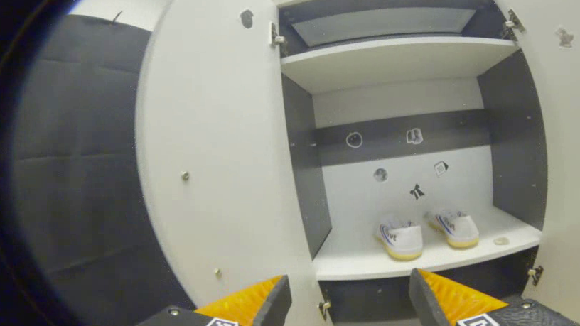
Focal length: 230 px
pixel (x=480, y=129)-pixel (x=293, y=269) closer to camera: pixel (x=293, y=269)
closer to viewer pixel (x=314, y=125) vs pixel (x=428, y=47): pixel (x=428, y=47)
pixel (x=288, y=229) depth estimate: 354 mm
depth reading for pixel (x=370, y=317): 459 mm
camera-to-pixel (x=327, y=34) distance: 555 mm
